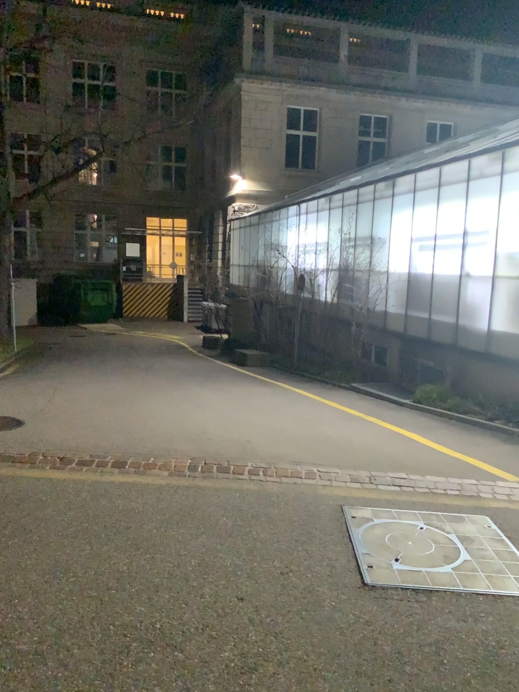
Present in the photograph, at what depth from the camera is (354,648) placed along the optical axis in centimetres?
265

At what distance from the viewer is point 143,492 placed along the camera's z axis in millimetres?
4316

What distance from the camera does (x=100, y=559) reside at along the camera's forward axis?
330 cm

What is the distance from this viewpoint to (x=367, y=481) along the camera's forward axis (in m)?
4.77

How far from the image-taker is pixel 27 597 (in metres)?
2.89

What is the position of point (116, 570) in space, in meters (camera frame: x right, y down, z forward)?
(-0.79, 1.29, 3.20)

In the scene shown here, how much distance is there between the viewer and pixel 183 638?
265 centimetres

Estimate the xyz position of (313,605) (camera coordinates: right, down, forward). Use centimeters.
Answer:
(29, 138, 297)

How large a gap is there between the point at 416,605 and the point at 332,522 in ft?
3.42

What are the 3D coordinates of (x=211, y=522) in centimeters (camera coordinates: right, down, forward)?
(-32, 125, 390)

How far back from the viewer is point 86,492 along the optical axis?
13.9ft

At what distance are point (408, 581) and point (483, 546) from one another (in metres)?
0.79

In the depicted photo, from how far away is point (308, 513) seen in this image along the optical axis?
412cm

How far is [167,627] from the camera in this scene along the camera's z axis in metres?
2.72
